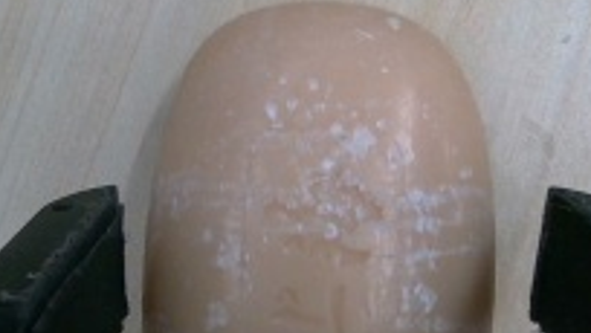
For this image, is the camera closer to the spot at pixel (517, 1) or not, when compared with the spot at pixel (94, 227)?
1) Yes
2) No
2)
For this image, is the camera closer to the spot at pixel (537, 114) or not, when compared with the spot at pixel (218, 296)?
1) No
2) Yes
1)
For this image, determine the depth of the spot at pixel (363, 140).
1) 3 inches
2) 5 inches
1)
What's the camera depth reading for the spot at pixel (85, 262)?
1) 7 inches
2) 15 inches
3) 3 inches
4) 1 inch
3)
Looking at this photo, what's the depth of the spot at pixel (424, 276)?
1) 5 inches
2) 2 inches
3) 3 inches
3)
